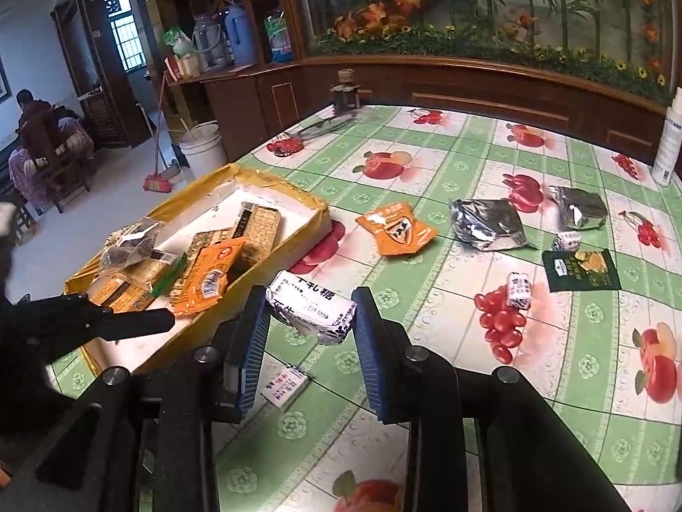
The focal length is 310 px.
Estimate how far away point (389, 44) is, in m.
1.152
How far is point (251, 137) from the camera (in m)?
1.686
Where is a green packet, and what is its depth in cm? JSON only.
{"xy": [569, 271], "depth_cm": 21.9}
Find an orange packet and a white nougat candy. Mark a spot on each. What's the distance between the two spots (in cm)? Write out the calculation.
Orange packet: pixel (397, 232), depth ≈ 30.8 cm
White nougat candy: pixel (309, 308), depth ≈ 10.8 cm
Difference in the image plane ≈ 9.1 cm
Depth difference = 30.8 - 10.8 = 20.0 cm
Distance = √(difference in the image plane² + depth difference²) = √(9.1² + 20.0²) = 22.0 cm
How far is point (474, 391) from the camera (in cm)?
6.4
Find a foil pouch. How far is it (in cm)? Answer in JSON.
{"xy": [491, 225], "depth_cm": 26.9}
